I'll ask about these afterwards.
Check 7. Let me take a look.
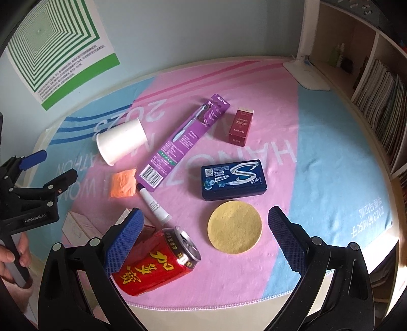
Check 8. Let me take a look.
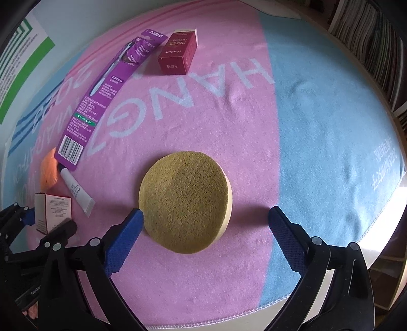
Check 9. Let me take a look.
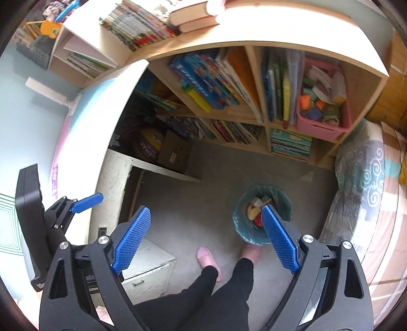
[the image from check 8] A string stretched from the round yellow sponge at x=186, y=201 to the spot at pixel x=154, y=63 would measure 173 millimeters.
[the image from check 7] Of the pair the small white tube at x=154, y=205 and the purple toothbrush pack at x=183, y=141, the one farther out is the purple toothbrush pack.
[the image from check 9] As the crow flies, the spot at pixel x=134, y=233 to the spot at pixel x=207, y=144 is 976 millimeters.
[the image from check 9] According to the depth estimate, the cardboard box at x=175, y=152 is 925 millimeters from the camera.
